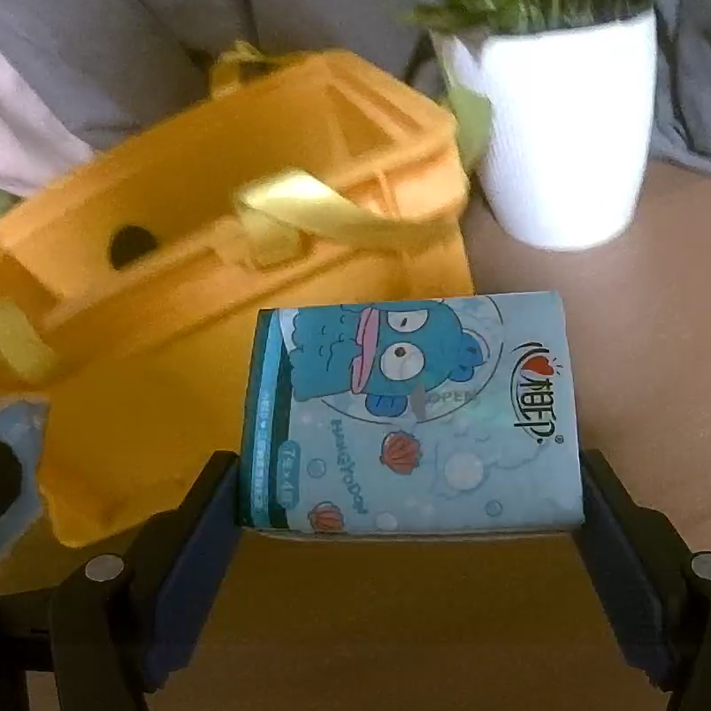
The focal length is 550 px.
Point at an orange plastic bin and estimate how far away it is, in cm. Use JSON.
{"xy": [149, 339], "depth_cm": 20.5}
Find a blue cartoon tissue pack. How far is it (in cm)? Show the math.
Location: (389, 419)
Opposite edges: (244, 430), (574, 409)
Span in the image = √((574 − 244)² + (430 − 409)²) = 331 px
True span ≈ 6.5 cm
Distance from the camera = focal length × true span / span in the image = 550 × 6.5 / 331 = 10.8 cm
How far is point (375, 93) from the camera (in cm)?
25.9
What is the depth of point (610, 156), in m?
0.299
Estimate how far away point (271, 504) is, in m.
0.099
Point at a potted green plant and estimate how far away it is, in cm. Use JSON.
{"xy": [541, 19], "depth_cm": 25.6}
